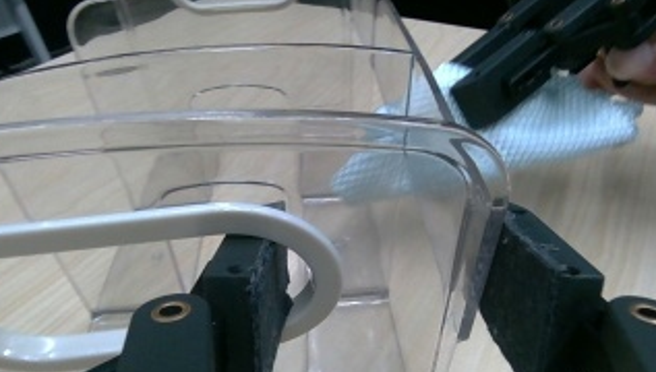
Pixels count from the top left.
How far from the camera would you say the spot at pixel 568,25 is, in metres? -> Approx. 0.168 metres
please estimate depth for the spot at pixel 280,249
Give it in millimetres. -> Approx. 89 millimetres
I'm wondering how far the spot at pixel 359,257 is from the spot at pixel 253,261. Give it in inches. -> Approx. 1.1 inches
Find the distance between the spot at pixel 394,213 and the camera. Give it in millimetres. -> Approx. 88 millimetres
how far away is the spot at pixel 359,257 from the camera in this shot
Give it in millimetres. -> Approx. 94 millimetres
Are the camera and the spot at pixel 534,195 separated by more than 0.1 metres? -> Yes
